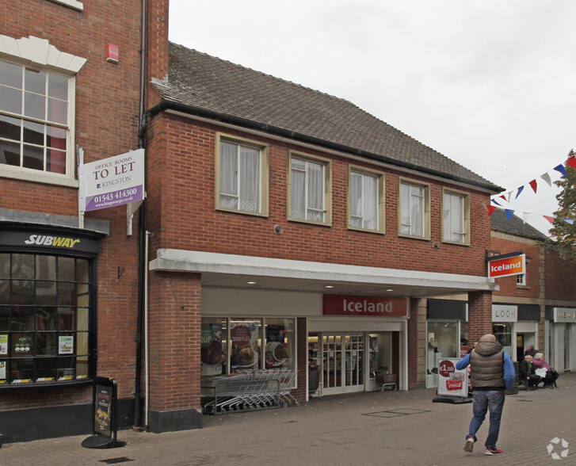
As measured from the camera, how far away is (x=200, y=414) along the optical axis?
11.6 metres

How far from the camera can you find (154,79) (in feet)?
40.6

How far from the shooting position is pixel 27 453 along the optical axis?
9.36m

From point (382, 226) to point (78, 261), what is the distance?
7294 mm

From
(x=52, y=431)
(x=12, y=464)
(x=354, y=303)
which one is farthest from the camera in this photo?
(x=354, y=303)

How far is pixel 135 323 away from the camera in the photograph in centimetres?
1174

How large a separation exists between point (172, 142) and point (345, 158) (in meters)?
4.56

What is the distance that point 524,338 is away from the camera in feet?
84.8

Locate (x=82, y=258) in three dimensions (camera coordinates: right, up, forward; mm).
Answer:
(-3541, -444, 11094)

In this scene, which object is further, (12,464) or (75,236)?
(75,236)

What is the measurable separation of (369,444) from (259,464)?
2.15 meters

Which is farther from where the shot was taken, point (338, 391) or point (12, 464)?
point (338, 391)

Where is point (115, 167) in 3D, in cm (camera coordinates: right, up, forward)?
(-286, 108, 1063)

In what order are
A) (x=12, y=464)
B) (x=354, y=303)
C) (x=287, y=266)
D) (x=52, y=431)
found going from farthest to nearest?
(x=354, y=303) → (x=287, y=266) → (x=52, y=431) → (x=12, y=464)

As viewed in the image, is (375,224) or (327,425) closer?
(327,425)

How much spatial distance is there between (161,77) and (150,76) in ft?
0.78

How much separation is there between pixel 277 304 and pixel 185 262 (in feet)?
15.6

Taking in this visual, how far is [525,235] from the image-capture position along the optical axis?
83.3ft

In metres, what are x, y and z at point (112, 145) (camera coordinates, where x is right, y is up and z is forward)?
(-3.21, 1.61, 11.79)

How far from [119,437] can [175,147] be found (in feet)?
16.8

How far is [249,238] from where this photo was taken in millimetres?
12633

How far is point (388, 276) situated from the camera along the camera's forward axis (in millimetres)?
15070

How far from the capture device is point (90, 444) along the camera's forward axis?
9820 mm
